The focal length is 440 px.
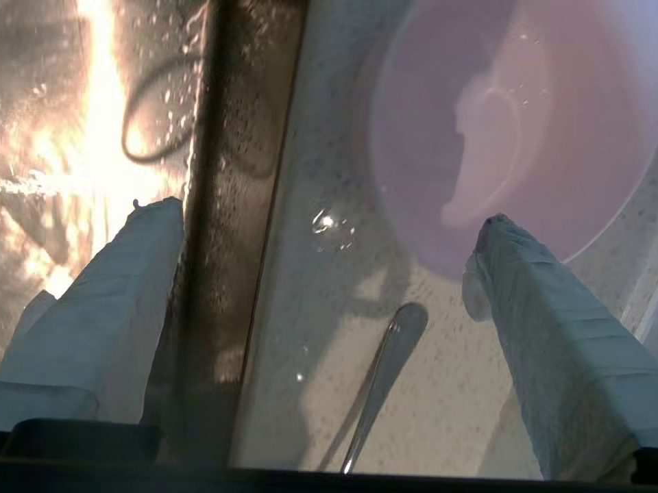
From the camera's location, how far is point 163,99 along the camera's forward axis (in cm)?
35.7

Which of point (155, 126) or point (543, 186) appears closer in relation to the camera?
point (543, 186)

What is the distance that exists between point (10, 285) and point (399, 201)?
0.356 metres

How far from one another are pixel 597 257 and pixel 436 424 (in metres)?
0.127

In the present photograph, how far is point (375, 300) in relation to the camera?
0.224 meters

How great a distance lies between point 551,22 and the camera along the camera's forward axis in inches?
7.40

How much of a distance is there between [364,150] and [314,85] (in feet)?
0.110

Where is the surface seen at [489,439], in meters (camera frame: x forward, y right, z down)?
(0.284, 0.099, 0.120)

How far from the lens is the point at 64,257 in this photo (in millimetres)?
370

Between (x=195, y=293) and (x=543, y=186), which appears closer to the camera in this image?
(x=543, y=186)

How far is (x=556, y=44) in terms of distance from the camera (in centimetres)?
19.2

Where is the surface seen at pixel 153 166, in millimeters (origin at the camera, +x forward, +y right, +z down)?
(371, -152, -70)

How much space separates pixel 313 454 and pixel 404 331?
0.277 feet

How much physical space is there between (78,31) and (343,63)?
0.868 feet

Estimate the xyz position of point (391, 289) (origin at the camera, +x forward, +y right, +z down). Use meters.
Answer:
(0.225, 0.030, 0.021)

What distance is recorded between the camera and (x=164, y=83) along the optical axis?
35.4 cm

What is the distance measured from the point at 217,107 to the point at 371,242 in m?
0.199

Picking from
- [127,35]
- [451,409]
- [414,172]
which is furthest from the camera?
[127,35]

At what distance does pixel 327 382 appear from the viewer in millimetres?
231

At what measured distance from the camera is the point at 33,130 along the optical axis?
33.4 centimetres

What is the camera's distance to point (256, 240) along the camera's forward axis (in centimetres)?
21.6

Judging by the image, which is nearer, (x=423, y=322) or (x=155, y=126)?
(x=423, y=322)

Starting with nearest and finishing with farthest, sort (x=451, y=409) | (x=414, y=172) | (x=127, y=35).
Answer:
(x=414, y=172) < (x=451, y=409) < (x=127, y=35)
